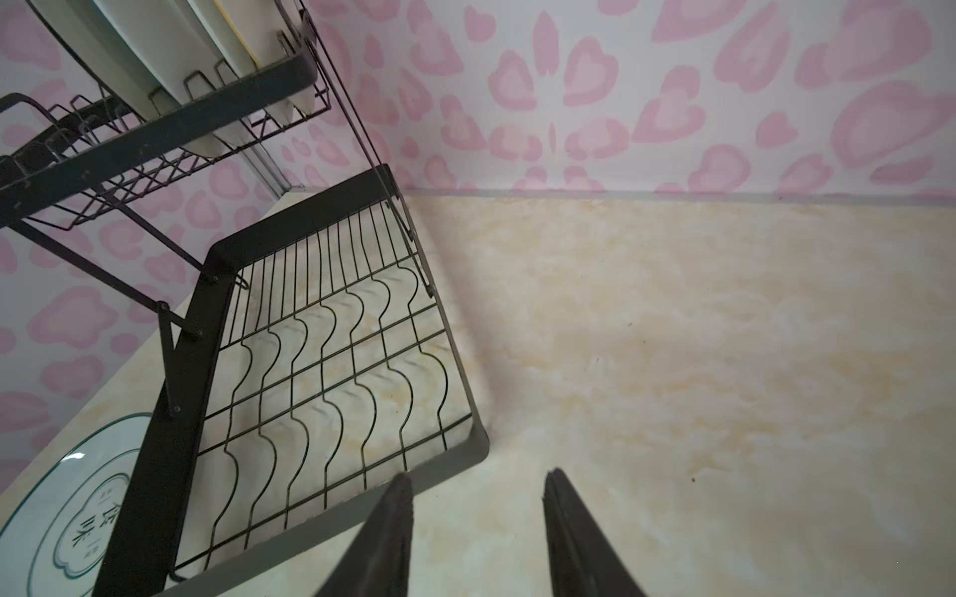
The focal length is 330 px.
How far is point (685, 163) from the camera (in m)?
0.391
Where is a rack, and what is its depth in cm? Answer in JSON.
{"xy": [316, 394], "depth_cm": 33.7}
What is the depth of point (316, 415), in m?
0.327
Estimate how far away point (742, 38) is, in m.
0.297
